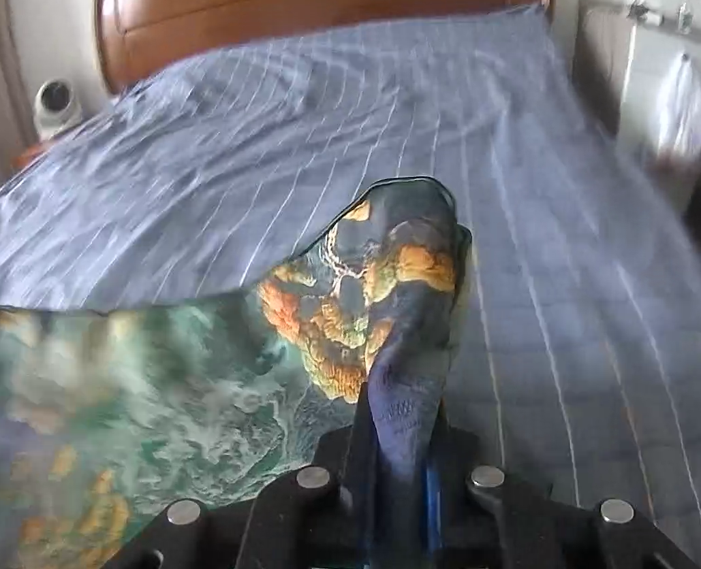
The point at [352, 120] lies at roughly 82 cm from the camera.
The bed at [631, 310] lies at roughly 32 cm from the camera.
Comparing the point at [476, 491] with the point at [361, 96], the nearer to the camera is the point at [476, 491].
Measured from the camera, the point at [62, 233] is 58 cm away.
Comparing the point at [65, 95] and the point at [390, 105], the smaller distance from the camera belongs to the point at [390, 105].
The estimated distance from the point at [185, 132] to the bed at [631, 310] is 95 cm.
